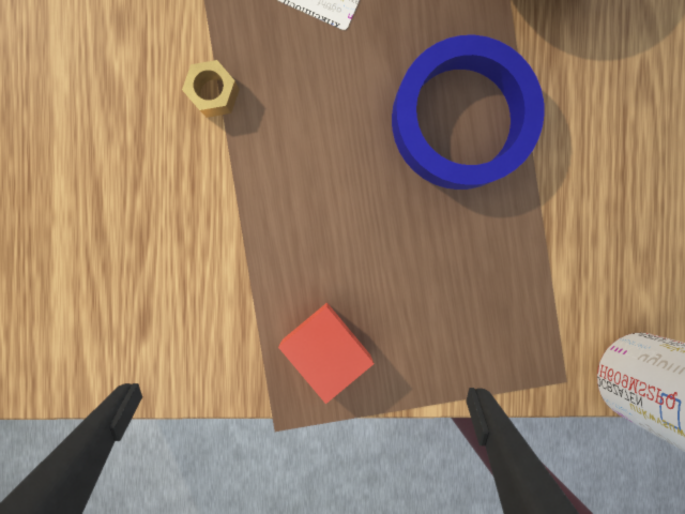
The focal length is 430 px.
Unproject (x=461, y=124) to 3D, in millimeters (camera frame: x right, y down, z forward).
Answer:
(89, -99, 323)

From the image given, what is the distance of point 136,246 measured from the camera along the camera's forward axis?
1.043 ft

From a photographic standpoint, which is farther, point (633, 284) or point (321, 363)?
point (633, 284)

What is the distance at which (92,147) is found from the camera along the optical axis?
1.036ft

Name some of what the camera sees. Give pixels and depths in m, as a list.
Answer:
- block [325,352]: 0.297 m
- nut [203,76]: 0.308 m

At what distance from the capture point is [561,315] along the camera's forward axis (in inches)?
12.93

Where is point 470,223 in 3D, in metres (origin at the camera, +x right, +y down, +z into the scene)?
(0.096, -0.025, 0.324)

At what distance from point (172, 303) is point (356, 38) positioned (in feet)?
0.79

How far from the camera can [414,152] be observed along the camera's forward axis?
298 mm

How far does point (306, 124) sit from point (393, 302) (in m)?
0.15

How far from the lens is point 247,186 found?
319mm

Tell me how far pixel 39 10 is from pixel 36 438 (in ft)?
4.33

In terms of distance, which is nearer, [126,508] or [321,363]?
[321,363]

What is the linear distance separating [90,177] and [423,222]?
0.812 ft

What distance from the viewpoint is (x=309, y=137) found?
32.0cm

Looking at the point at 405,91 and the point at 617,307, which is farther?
the point at 617,307

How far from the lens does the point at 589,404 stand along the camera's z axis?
0.33 m

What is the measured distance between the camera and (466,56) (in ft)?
0.98
